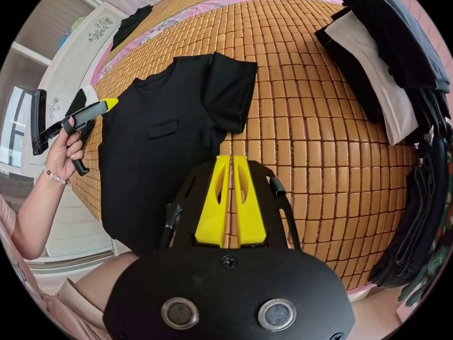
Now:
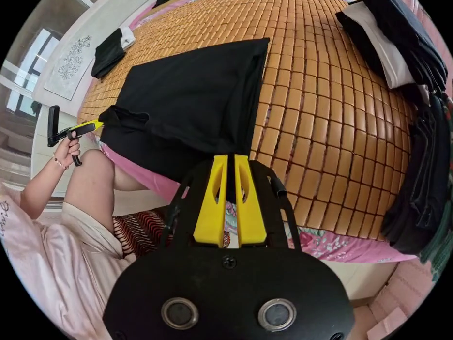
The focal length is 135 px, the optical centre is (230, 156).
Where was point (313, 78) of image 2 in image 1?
[303, 171]
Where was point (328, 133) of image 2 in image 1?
[319, 232]
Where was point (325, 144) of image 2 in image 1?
[315, 242]
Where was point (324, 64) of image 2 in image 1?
[315, 141]
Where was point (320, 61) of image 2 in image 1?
[310, 138]
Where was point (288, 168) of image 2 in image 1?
hidden
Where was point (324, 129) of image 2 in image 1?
[315, 230]
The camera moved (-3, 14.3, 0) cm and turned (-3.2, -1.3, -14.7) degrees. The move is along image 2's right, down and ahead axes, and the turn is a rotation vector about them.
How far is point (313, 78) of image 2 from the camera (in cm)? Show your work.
Match in image 1: (303, 171)
Lens distortion: too large to triangulate
Depth by eye ≈ 15.2 cm
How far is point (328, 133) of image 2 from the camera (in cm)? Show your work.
Match in image 1: (319, 232)
Lens distortion: too large to triangulate
Depth by eye ≈ 13.8 cm
